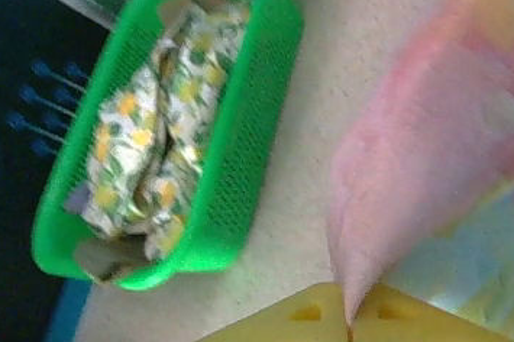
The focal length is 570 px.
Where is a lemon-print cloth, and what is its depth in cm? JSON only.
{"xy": [154, 134], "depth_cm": 51.2}
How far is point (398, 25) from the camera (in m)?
0.56
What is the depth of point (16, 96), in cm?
69.2
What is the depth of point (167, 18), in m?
0.71
